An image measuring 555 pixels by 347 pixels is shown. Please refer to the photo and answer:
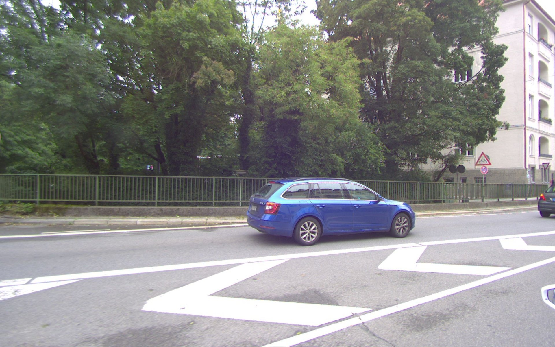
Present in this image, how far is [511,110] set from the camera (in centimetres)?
2768

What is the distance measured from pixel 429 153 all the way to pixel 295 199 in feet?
46.5

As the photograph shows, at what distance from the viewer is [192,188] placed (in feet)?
51.9

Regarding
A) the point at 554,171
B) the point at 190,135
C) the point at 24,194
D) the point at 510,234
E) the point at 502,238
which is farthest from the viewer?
the point at 554,171

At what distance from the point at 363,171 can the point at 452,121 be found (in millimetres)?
6041

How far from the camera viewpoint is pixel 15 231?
724 centimetres

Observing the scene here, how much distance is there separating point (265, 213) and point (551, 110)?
42.4m

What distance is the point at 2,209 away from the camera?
9187 mm

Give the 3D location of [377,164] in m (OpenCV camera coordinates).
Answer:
(6.95, -0.74, 20.31)

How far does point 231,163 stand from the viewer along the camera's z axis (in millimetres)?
18949

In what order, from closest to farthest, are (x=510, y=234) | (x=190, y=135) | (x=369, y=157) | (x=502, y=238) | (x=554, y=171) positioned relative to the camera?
(x=502, y=238)
(x=510, y=234)
(x=190, y=135)
(x=369, y=157)
(x=554, y=171)

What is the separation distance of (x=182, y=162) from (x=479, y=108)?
1776 centimetres

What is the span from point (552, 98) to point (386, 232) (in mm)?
39899

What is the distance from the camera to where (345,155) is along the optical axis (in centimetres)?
1783

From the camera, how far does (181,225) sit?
830 cm

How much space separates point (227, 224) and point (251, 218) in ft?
9.77

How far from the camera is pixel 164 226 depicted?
8297 millimetres

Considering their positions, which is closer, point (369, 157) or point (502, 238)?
point (502, 238)

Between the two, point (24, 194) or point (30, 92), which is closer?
point (30, 92)

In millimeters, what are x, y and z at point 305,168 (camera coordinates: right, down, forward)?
(1477, -402, 16589)

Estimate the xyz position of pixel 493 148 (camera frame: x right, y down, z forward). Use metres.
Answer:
(21.42, -2.58, 28.49)

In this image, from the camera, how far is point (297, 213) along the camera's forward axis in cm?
611

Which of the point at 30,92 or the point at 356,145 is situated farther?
the point at 356,145
